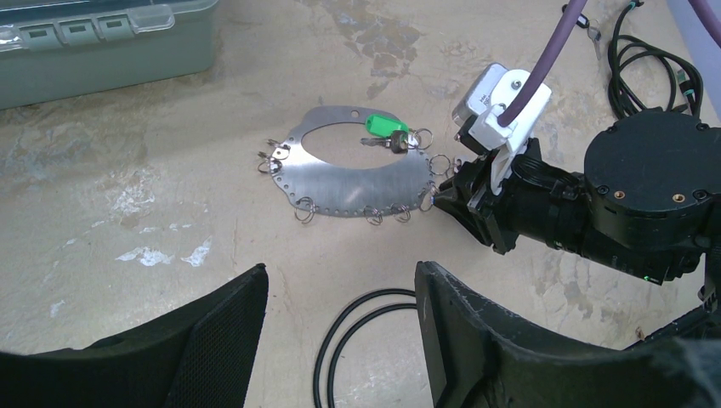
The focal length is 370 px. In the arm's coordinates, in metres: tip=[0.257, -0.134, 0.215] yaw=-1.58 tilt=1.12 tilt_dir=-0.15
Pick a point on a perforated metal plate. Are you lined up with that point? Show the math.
Perforated metal plate: pixel (343, 190)
Going straight down, the gripper lands at: (295, 287)
Error right in the image ≈ 0.043 m
Error up in the image ≈ 0.095 m
Image right, in the arm's axes = (cos(yaw), sin(yaw)) = (cos(-1.58), sin(-1.58)) = (-0.009, -1.000)
Image up, in the arm's axes = (-sin(yaw), cos(yaw)) = (1.000, -0.009)
Move = error right * image right + error up * image up = 0.043 * (-0.009, -1.000) + 0.095 * (1.000, -0.009) = (0.095, -0.044) m
Goal = tip + move = (0.257, -0.134) + (0.095, -0.044) = (0.352, -0.178) m
Distance to move = sqrt(0.095^2 + (-0.044)^2) = 0.105 m
Lined up (within 0.02 m)? 0.105 >= 0.02, so no
